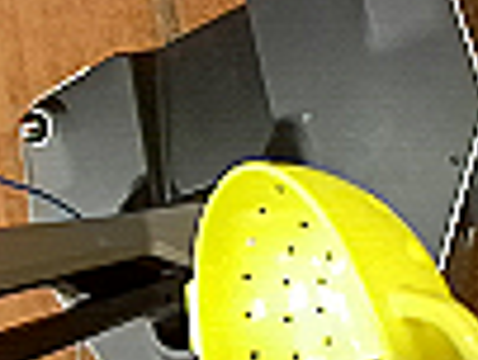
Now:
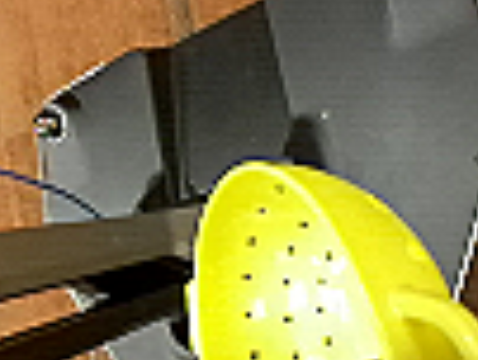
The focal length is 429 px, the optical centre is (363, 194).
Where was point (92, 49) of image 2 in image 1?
[78, 49]
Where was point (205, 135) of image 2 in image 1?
[185, 135]
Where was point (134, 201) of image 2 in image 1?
[120, 201]
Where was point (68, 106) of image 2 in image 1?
[54, 110]
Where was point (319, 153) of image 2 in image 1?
[300, 155]
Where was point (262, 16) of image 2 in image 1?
[244, 21]
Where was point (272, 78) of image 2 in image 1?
[250, 80]
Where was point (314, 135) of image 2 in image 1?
[295, 137]
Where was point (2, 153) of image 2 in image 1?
out of view
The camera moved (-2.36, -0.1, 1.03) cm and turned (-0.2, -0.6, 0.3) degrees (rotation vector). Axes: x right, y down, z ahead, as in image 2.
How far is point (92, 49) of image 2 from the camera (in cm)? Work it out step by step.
Same point in image 1: (78, 49)
Lens distortion: small
With the camera's turn undone = (78, 49) rotated by (0.2, 0.6, -0.3) degrees = (83, 50)
Shift in x = 83 − 92 = -9 px, too small to triangulate
Estimated depth ≈ 93.2 cm
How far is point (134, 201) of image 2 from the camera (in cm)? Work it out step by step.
Same point in image 1: (120, 201)
Lens distortion: small
With the camera's turn undone = (120, 201) rotated by (0.2, 0.6, -0.3) degrees = (126, 201)
Shift in x = 126 − 134 = -8 px, too small to triangulate
Estimated depth ≈ 54.6 cm
